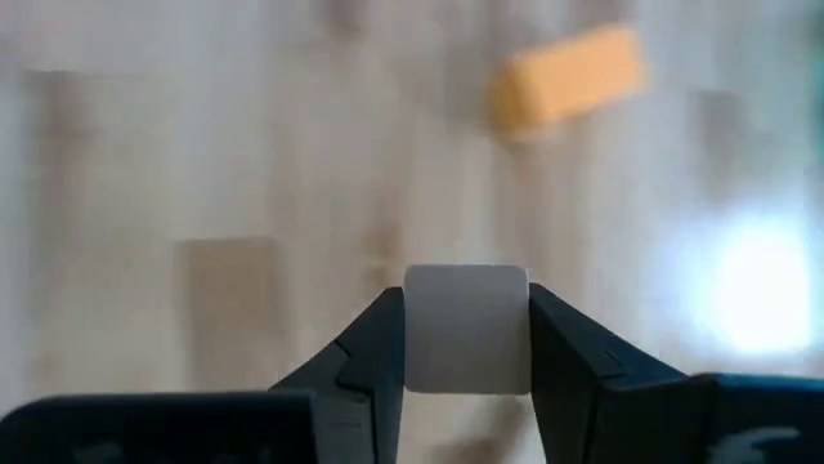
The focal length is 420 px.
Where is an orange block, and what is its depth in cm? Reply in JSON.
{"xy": [571, 76], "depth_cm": 18.3}
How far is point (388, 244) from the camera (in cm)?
19.1
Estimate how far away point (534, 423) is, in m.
0.08
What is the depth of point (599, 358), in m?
0.07
